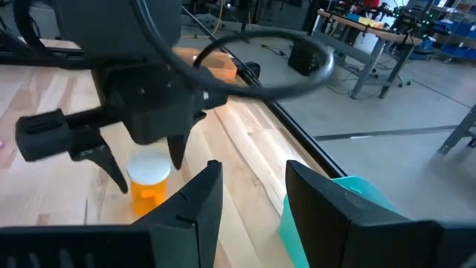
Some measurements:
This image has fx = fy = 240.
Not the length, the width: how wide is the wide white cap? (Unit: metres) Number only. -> 0.045
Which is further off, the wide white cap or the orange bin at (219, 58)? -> orange bin
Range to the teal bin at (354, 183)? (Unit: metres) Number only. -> 0.313
